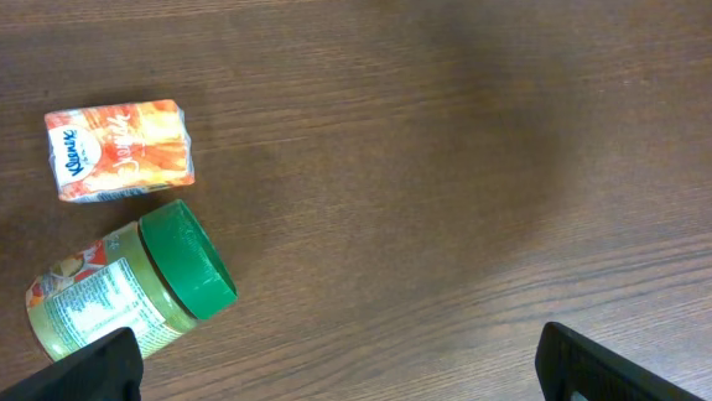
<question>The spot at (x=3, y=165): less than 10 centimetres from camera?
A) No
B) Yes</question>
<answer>A</answer>
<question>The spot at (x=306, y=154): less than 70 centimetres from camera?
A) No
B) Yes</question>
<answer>B</answer>
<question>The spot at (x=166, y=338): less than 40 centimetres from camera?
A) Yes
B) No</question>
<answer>A</answer>
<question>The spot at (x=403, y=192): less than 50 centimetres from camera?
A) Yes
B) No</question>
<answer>A</answer>
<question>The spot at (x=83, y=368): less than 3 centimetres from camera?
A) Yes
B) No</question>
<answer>B</answer>
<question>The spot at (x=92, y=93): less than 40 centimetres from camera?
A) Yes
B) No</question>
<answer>A</answer>
